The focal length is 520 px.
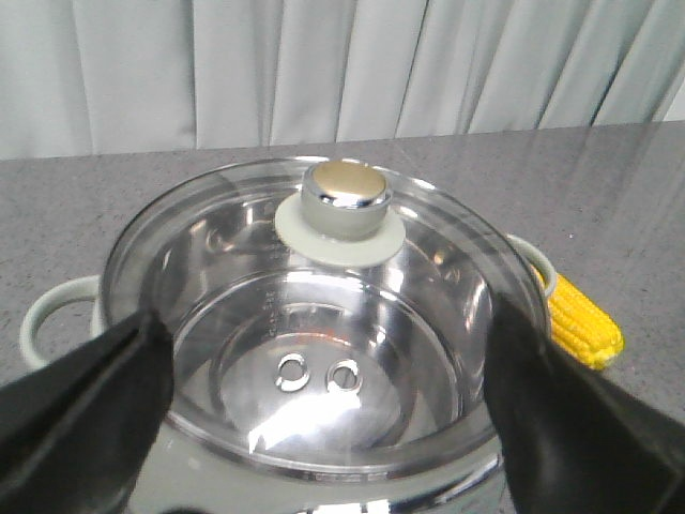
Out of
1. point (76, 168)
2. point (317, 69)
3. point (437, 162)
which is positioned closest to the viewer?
point (76, 168)

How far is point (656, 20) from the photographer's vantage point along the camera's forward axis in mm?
815

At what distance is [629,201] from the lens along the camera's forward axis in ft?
2.300

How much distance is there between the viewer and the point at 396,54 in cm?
67.9

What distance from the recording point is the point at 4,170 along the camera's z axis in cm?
56.4

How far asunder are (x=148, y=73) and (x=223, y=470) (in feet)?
1.594

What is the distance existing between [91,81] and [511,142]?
1.904ft

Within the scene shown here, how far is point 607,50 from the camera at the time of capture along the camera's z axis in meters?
0.815

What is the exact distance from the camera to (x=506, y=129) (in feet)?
2.762

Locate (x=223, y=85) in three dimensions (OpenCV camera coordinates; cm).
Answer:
(-14.1, -17.3, 61.6)

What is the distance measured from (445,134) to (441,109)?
46mm

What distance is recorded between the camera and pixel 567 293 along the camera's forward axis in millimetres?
450

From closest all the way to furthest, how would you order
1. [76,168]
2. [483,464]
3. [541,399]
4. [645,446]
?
[645,446] → [541,399] → [483,464] → [76,168]

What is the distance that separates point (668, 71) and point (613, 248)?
489mm

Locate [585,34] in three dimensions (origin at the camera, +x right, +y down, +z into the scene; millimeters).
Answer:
(354, -290, 773)

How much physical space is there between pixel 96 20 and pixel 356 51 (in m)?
0.293

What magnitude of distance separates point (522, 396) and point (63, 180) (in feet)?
1.902

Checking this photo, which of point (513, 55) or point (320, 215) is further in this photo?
point (513, 55)

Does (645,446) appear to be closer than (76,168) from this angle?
Yes

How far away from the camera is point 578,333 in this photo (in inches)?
16.68

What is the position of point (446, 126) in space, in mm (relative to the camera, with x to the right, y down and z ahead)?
(156, -161, 794)

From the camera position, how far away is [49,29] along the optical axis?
0.515 meters

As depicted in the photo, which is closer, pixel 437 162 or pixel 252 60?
pixel 252 60
